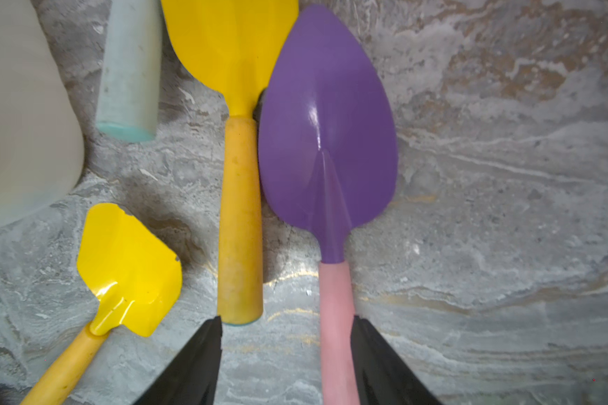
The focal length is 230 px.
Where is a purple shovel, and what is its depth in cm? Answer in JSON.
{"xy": [325, 118], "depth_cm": 12.0}
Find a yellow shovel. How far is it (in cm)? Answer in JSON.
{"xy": [238, 208], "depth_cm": 12.4}
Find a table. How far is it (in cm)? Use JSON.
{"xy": [493, 245], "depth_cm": 12.4}
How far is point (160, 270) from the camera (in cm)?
15.3
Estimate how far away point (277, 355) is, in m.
0.160
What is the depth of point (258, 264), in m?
0.128
